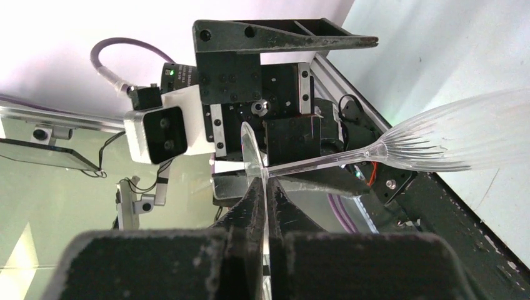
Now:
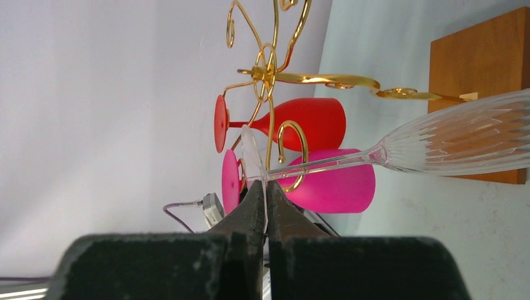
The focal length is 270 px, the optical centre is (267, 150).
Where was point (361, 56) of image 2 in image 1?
out of view
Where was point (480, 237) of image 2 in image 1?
out of view
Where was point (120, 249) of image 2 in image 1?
on the gripper
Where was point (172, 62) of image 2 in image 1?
out of view
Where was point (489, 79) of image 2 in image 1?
out of view
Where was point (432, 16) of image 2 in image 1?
out of view
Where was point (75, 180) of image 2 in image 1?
out of view
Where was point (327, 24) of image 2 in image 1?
out of view
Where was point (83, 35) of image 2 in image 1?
out of view
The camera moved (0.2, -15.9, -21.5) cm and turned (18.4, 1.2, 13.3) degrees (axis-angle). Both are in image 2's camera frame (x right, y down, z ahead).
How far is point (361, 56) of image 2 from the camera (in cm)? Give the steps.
Same point in image 1: out of view, so can't triangulate
Depth by eye ≈ 60.3 cm
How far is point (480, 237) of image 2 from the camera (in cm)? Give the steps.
Same point in image 1: out of view, so can't triangulate
Depth by eye ≈ 36.4 cm
